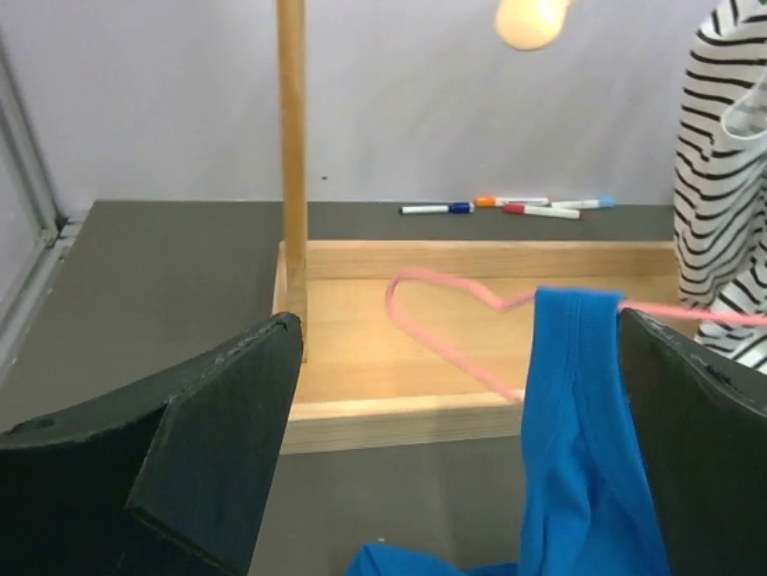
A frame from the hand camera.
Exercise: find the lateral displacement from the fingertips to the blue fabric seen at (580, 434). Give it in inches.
right 2.4 inches
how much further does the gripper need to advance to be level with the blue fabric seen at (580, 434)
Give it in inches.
1.0 inches
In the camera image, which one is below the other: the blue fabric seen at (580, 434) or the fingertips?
the blue fabric seen at (580, 434)
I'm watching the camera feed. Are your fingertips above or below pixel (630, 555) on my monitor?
above
